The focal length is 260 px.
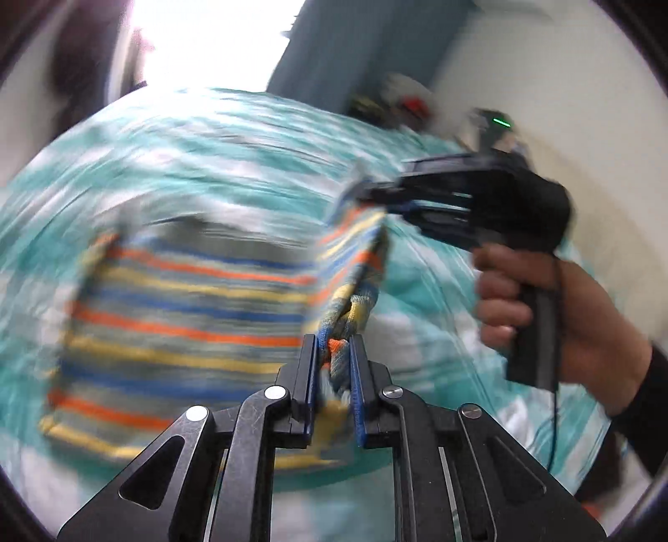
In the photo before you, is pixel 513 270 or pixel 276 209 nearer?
pixel 513 270

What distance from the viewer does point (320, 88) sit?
1.601m

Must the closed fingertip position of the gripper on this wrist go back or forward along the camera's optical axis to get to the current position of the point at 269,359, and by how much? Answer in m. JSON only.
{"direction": "forward", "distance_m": 0.086}

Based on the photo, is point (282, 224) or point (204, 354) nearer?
point (204, 354)

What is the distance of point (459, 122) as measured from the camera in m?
1.540

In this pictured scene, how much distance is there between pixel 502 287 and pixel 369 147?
99.0cm

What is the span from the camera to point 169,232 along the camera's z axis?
10.50 inches

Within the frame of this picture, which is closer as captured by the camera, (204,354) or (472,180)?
(472,180)

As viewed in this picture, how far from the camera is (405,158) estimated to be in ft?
3.460

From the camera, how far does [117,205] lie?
256 mm

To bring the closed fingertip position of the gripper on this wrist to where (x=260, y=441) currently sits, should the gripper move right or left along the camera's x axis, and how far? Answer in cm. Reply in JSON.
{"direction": "left", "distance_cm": 1.8}

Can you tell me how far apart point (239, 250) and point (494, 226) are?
263 millimetres

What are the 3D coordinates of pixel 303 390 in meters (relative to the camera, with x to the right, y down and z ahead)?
(-0.009, 0.038, 0.079)

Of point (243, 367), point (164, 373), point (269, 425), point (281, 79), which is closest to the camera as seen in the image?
point (269, 425)

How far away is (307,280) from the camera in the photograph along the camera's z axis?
0.304 metres

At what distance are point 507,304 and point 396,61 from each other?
2383mm

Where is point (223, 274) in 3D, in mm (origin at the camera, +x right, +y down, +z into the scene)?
(-116, -2, 260)

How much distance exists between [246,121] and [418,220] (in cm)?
73.4

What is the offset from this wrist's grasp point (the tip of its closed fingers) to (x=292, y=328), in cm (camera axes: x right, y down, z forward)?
(-3.9, 1.7, 12.0)

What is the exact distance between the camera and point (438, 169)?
0.157 meters

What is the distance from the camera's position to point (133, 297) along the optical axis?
19.4cm

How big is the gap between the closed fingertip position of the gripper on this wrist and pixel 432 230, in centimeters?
11.0

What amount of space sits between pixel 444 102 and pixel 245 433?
95.34 inches

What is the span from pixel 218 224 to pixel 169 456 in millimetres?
303

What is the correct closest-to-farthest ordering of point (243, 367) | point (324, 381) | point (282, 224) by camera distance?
point (324, 381)
point (243, 367)
point (282, 224)

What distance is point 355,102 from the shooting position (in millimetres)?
1708

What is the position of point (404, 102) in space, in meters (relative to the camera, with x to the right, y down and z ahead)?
(0.586, -1.390, 1.667)
